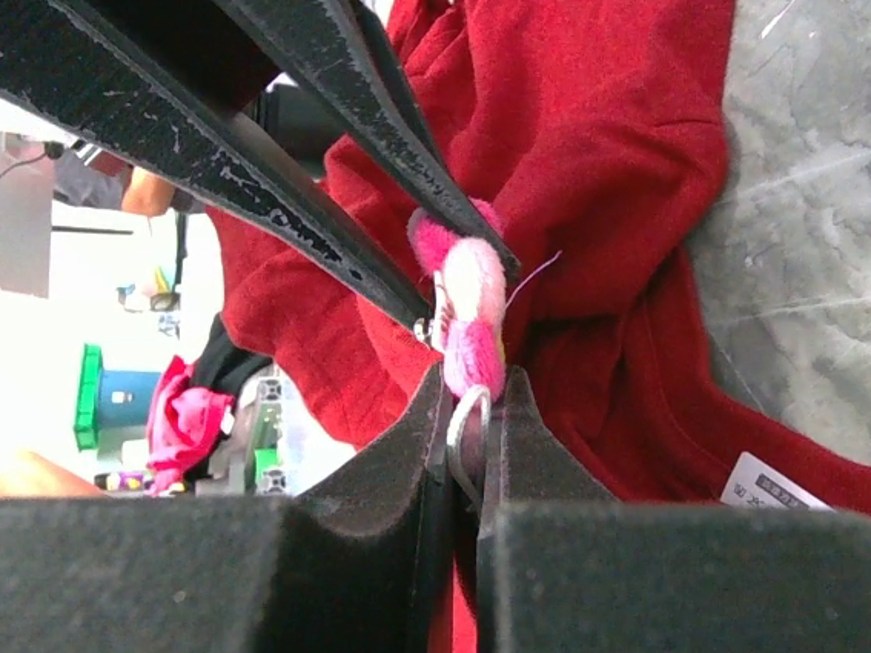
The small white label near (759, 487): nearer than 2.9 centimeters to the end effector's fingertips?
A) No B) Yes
A
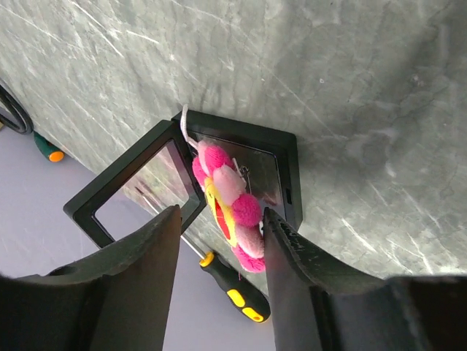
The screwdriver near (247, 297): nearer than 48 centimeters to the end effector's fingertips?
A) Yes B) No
A
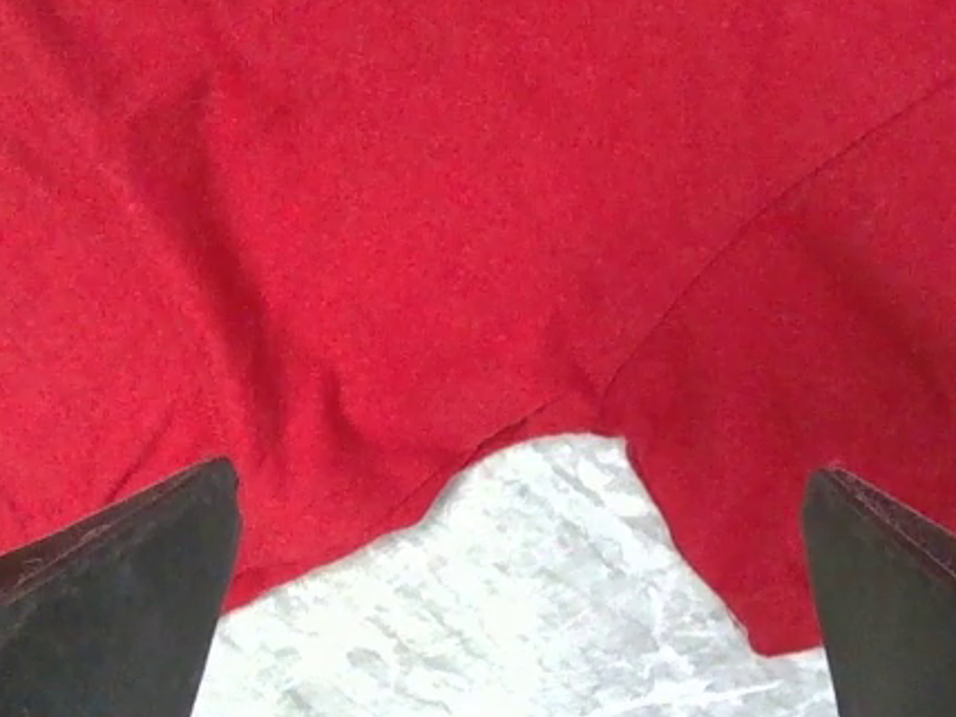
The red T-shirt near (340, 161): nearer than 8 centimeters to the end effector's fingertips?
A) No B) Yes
A
